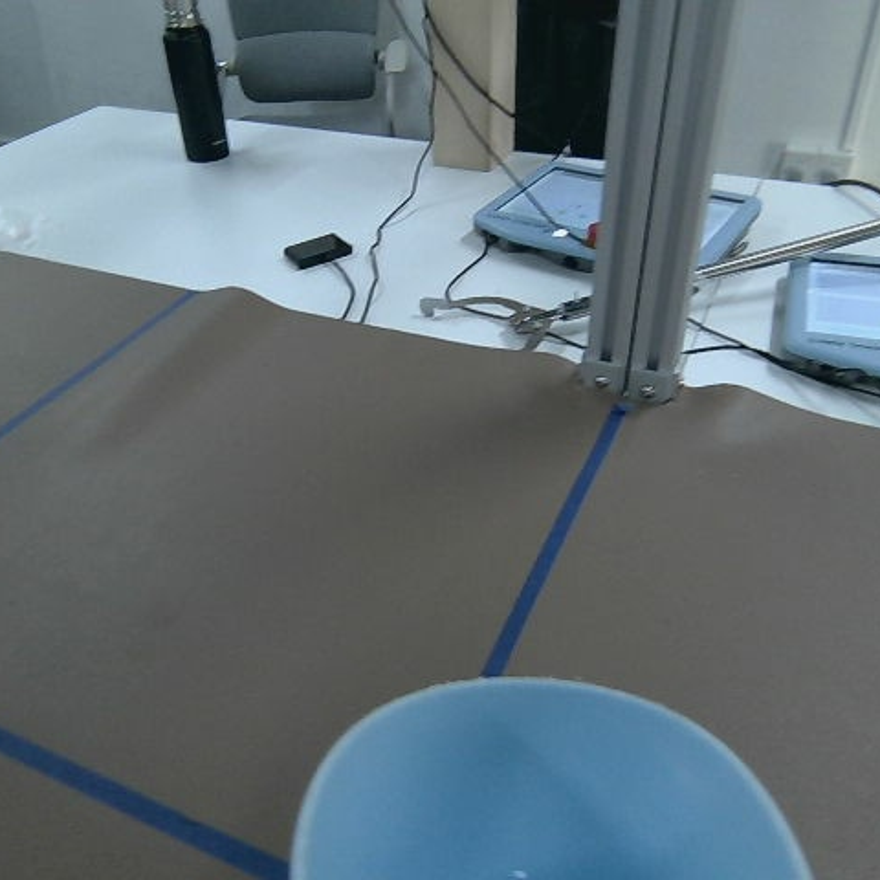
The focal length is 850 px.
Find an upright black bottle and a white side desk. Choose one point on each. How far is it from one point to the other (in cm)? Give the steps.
Upright black bottle: at (195, 83), depth ≈ 112.7 cm
White side desk: at (101, 165), depth ≈ 119.7 cm
Gap in the image plane ≈ 17.7 cm
Depth gap = 119.7 - 112.7 = 7.0 cm
Straight-line distance = √(gap in the image plane² + depth gap²) = √(17.7² + 7.0²) = 19.0 cm
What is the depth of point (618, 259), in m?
0.560
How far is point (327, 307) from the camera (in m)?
0.869
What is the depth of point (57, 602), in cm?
47.3
